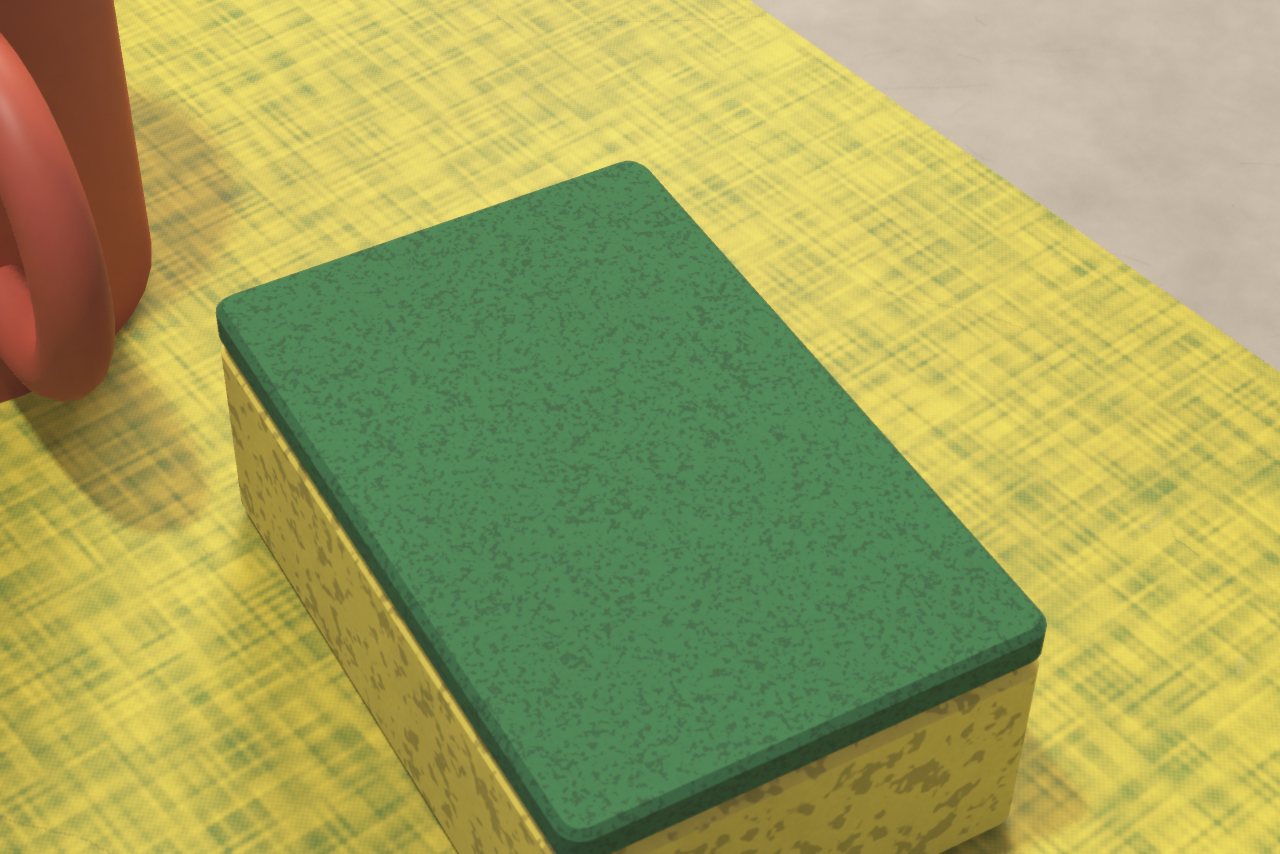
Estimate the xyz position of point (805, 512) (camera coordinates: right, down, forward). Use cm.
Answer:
(2.0, 1.0, 30.2)

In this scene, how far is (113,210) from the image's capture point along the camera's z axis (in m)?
0.367

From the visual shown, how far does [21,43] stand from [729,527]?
116mm

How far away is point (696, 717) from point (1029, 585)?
82mm

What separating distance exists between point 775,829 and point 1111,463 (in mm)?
100

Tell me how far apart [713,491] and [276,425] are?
0.057m

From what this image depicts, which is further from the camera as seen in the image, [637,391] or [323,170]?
[323,170]

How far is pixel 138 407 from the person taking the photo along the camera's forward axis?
36.8 cm

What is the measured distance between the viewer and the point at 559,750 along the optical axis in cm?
27.6

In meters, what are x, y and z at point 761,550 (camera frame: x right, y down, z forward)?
(0.014, 0.015, 0.298)

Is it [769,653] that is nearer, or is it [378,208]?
[769,653]

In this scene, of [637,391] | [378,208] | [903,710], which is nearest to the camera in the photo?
[903,710]

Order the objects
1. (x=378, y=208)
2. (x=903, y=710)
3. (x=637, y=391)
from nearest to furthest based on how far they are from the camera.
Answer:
1. (x=903, y=710)
2. (x=637, y=391)
3. (x=378, y=208)

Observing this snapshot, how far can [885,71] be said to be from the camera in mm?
1453

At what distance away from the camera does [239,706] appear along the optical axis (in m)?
0.329

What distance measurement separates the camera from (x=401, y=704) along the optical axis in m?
0.310

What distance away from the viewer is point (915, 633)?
289mm

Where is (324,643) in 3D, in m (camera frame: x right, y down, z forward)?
(-0.042, 0.029, 0.336)

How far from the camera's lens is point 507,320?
326mm

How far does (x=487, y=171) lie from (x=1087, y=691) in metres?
0.135

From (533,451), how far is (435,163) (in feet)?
0.366

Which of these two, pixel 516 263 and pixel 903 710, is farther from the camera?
pixel 516 263

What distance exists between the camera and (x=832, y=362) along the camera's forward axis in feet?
1.237
